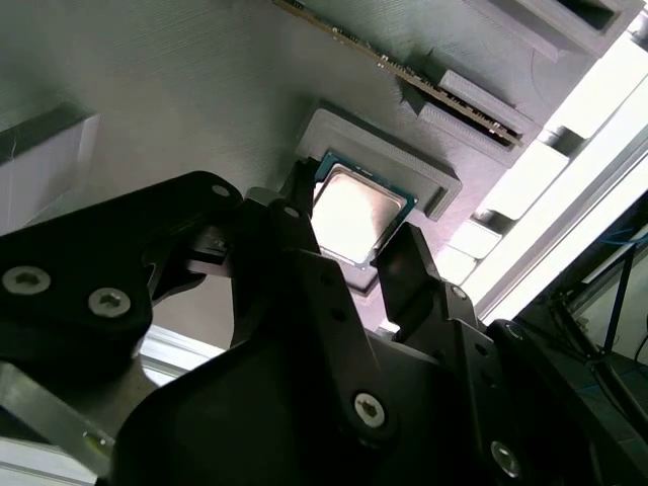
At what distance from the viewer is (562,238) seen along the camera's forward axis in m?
0.175

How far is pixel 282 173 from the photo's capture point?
15.2cm

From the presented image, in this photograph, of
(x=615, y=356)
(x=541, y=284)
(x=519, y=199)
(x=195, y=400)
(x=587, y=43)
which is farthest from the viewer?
(x=615, y=356)

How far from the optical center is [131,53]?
130mm

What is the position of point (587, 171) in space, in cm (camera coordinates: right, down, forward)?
(10.6, -2.7, 15.8)

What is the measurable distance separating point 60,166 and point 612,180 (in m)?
0.211

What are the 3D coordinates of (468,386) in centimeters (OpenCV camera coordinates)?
(3.0, 3.0, 8.1)

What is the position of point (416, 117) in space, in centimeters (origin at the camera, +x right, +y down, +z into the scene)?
(3.3, -4.3, 14.0)

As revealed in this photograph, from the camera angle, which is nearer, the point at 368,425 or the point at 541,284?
the point at 368,425

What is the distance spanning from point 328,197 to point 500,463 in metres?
0.095

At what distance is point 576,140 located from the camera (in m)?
0.152

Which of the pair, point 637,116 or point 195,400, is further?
point 637,116

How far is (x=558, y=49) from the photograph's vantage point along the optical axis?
0.128 metres

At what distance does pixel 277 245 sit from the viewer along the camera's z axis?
4.00 inches

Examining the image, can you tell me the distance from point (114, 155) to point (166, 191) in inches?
2.47

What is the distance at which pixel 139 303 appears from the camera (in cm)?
7.1

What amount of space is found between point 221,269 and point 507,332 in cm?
8.2

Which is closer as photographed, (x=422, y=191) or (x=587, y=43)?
(x=587, y=43)

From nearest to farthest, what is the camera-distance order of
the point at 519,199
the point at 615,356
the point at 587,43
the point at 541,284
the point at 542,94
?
the point at 587,43, the point at 542,94, the point at 519,199, the point at 541,284, the point at 615,356

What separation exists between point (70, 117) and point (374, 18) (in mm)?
108

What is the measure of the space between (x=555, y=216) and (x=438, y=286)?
8.1 centimetres

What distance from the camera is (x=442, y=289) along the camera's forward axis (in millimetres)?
122

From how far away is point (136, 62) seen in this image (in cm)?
13.2
